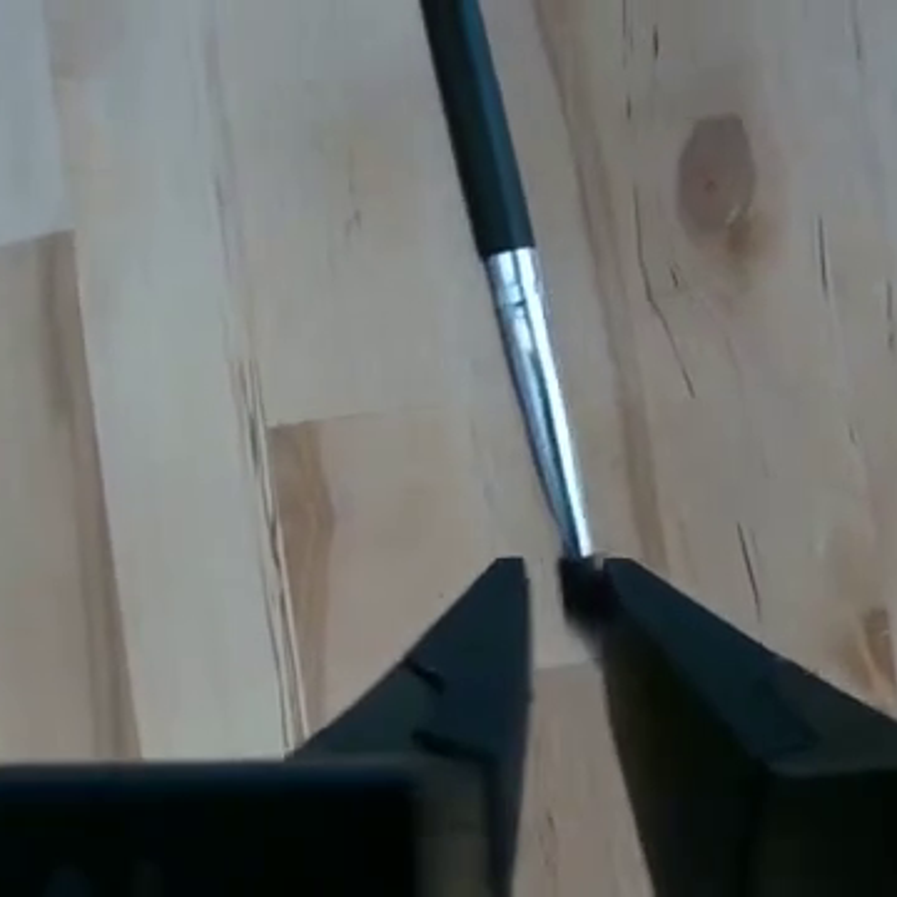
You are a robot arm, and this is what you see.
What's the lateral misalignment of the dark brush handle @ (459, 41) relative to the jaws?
It's 1.5 cm to the left.
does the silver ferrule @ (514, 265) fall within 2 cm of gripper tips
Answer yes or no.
No.
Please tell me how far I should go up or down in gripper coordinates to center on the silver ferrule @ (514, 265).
It's 4.2 cm up.
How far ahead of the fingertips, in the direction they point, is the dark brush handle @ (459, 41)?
1.5 cm from the fingertips.
